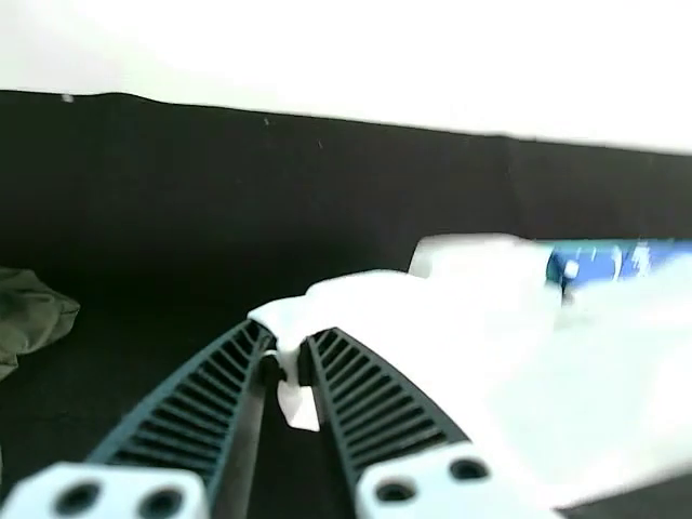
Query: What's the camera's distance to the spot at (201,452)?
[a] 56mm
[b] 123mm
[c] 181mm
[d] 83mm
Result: [d] 83mm
